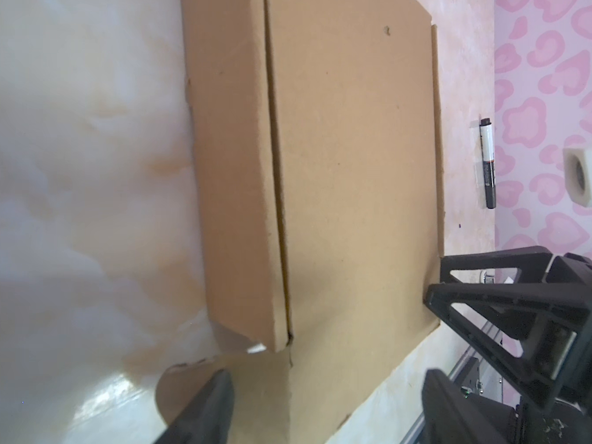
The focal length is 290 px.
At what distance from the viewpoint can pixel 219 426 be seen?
0.281 feet

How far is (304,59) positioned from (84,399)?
0.430 feet

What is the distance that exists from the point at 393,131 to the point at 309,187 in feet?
0.239

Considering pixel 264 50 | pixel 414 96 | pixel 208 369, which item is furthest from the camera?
pixel 414 96

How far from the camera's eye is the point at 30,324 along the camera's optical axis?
10.0 cm

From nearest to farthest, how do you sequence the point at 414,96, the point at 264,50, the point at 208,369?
the point at 264,50
the point at 208,369
the point at 414,96

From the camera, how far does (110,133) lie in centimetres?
11.2

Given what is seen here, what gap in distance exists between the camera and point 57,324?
0.104m

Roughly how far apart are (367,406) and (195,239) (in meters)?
0.192

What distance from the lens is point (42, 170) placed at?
0.101m

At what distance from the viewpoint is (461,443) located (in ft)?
0.215

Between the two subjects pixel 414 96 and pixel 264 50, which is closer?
pixel 264 50

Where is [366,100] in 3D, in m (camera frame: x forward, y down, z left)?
(0.130, -0.052, -0.032)

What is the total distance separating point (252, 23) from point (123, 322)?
0.106m

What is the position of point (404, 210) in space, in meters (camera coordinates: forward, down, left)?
(0.161, -0.006, -0.062)

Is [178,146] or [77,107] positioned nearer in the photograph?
[77,107]

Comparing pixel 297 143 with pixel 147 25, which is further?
pixel 147 25

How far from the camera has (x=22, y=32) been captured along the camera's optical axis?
9.7 cm

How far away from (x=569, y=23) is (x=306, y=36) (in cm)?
68.4

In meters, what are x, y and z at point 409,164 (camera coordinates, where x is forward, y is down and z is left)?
(0.164, -0.031, -0.066)

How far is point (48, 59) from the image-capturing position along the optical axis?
3.97 inches

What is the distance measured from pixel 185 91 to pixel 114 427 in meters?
0.124

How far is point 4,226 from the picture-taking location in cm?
9.6
